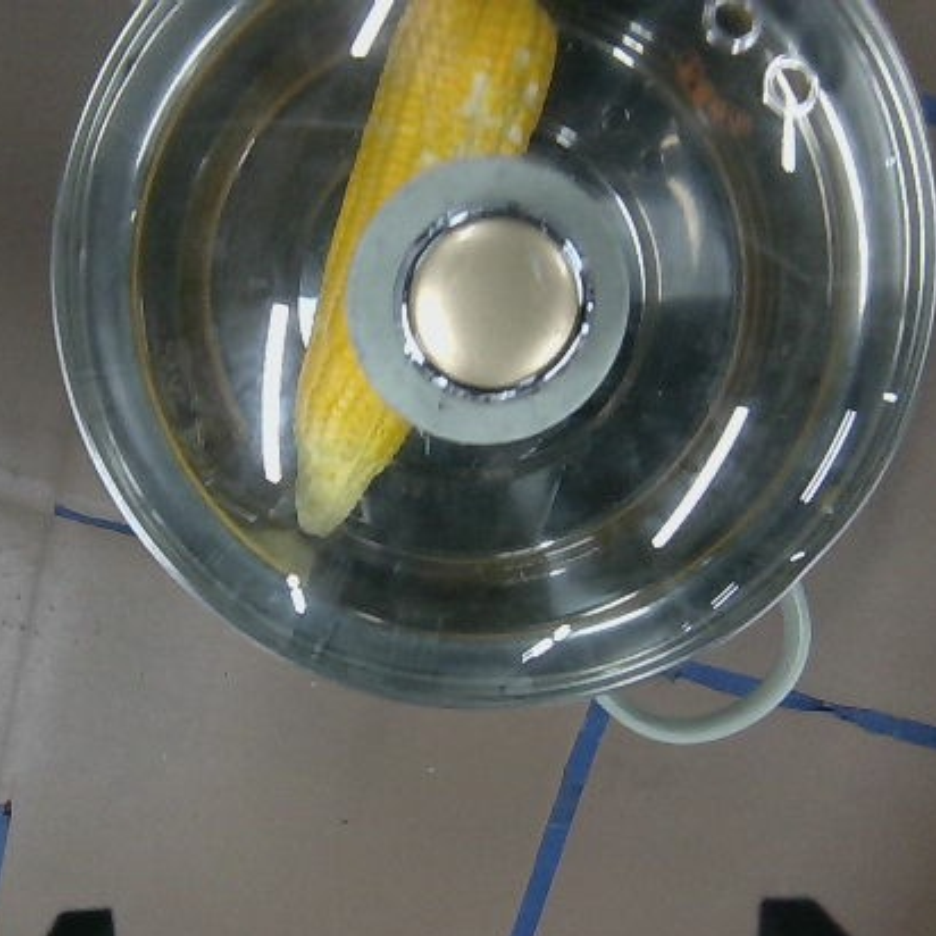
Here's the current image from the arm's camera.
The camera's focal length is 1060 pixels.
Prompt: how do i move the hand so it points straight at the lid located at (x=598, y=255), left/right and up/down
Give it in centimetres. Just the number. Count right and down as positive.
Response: [4.6, -11.5]

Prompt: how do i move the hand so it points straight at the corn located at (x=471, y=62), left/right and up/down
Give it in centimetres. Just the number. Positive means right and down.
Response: [2.3, -18.2]

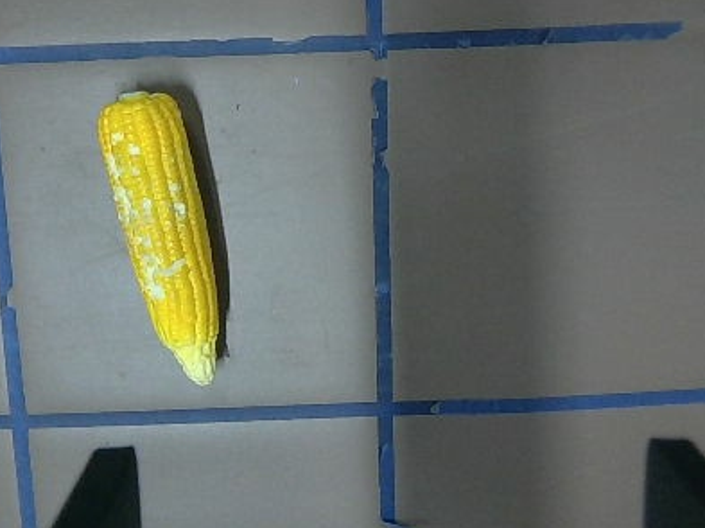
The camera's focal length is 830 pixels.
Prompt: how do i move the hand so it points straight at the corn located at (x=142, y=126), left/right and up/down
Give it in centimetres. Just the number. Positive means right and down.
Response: [-11.4, -4.4]

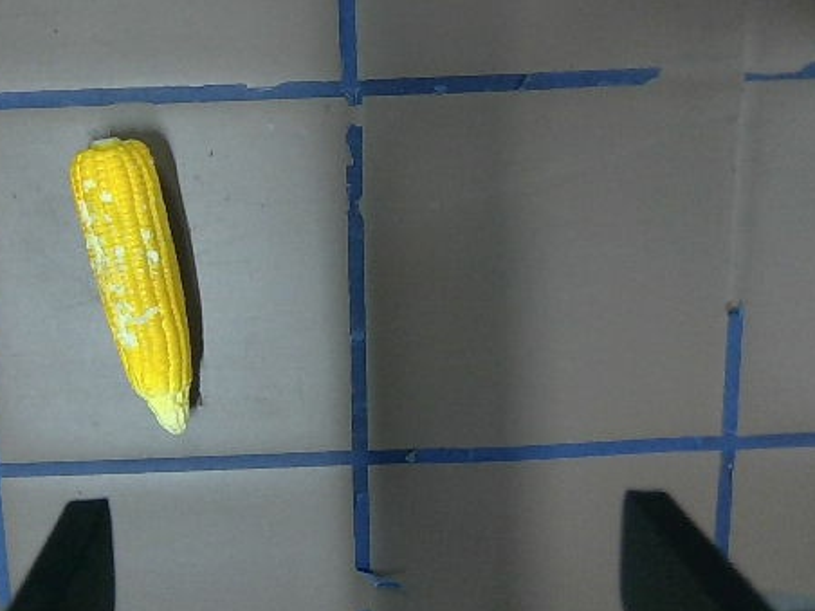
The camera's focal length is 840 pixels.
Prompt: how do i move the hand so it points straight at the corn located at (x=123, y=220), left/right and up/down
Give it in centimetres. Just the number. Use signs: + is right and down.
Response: [-11.0, -2.0]

